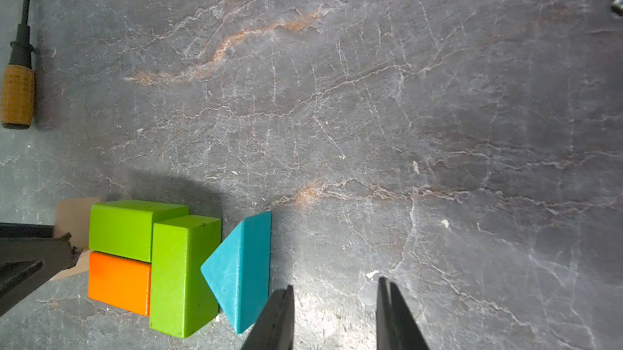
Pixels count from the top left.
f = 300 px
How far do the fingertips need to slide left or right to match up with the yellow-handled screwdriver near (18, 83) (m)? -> Maybe 0.299 meters left.
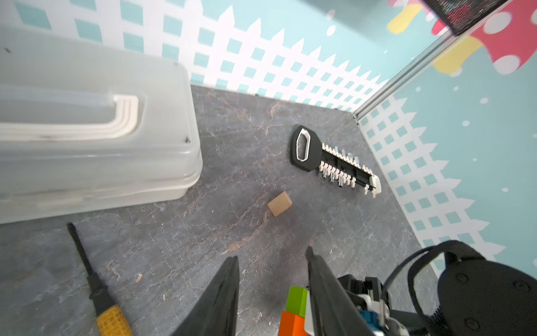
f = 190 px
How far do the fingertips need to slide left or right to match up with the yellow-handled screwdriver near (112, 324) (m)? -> Maybe 0.167 meters left.
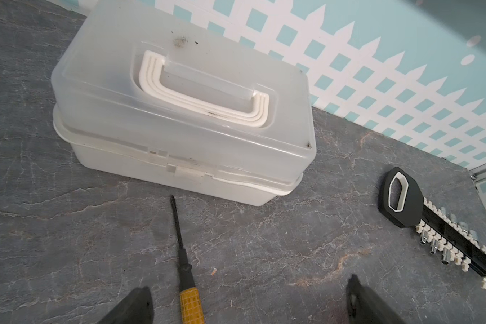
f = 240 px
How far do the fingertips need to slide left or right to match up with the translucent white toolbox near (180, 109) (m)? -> Maybe 0.060 meters left.
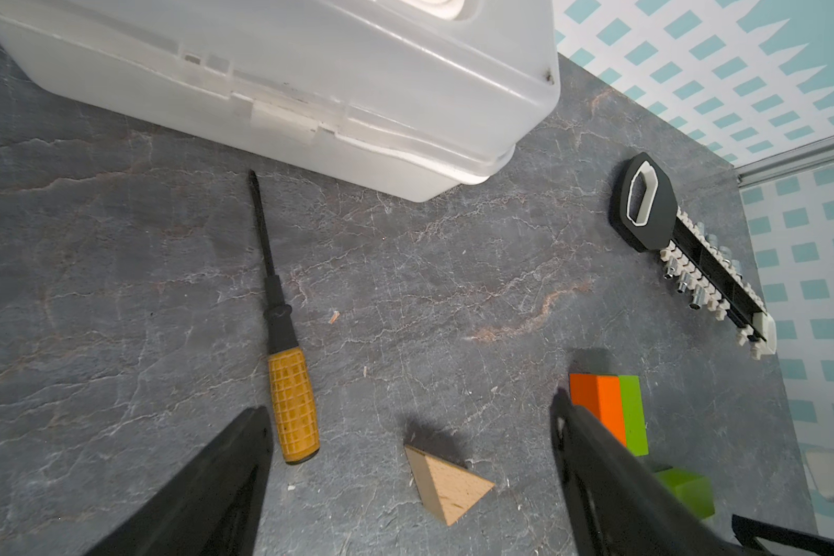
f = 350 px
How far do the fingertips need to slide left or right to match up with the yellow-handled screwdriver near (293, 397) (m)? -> Maybe 0.062 meters left.
